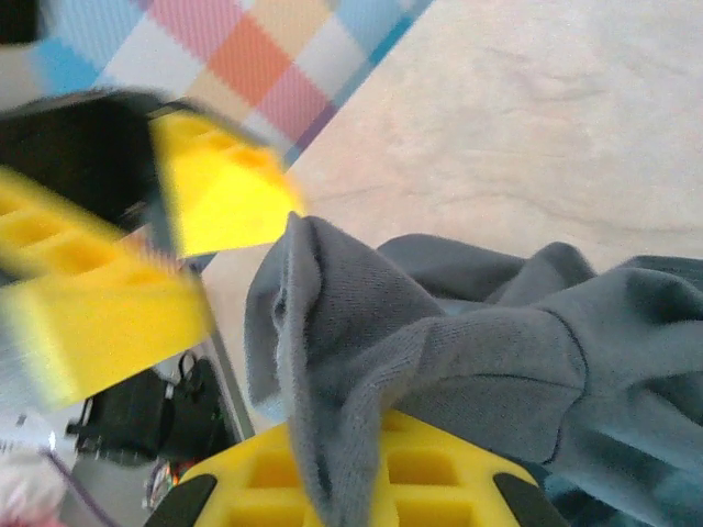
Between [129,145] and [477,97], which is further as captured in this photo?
[477,97]

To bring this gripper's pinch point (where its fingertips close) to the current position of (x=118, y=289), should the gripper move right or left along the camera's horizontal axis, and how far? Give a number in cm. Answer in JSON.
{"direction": "left", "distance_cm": 5.0}

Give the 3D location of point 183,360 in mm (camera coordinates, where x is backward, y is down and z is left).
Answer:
(-560, 125, 211)

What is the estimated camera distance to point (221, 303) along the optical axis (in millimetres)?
597

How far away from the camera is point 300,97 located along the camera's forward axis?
0.649m

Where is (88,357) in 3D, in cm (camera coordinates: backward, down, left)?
(-9.2, 2.0, 5.5)

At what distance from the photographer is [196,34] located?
0.541 metres

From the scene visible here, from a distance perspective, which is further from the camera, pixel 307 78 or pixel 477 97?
pixel 307 78

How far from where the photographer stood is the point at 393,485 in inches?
2.41

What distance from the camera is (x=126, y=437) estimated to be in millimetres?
380

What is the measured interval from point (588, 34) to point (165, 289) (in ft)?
1.531

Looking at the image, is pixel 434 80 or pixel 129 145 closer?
pixel 129 145

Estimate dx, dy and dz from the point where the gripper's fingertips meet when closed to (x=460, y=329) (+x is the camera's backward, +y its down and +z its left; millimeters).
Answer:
(-8, -20, -25)

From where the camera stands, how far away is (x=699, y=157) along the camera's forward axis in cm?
30.0

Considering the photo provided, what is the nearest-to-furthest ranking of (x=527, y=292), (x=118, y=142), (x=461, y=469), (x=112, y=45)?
(x=461, y=469), (x=118, y=142), (x=527, y=292), (x=112, y=45)

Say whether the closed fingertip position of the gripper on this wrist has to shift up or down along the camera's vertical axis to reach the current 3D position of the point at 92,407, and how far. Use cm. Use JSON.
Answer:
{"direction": "down", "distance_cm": 9.3}

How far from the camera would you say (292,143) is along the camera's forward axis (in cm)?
68.4

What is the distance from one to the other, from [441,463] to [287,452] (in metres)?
0.025

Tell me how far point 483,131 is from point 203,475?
43.6 cm

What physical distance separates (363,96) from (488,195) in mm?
285

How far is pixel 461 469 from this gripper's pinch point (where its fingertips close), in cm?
3.3

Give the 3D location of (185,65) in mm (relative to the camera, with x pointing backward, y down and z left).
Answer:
(-554, -259, 209)

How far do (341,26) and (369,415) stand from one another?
0.659 m

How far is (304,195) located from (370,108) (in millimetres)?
146

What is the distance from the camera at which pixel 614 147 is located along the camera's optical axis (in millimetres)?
341

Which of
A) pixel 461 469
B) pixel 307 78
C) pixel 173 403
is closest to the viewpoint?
pixel 461 469

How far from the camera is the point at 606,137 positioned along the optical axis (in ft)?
1.144
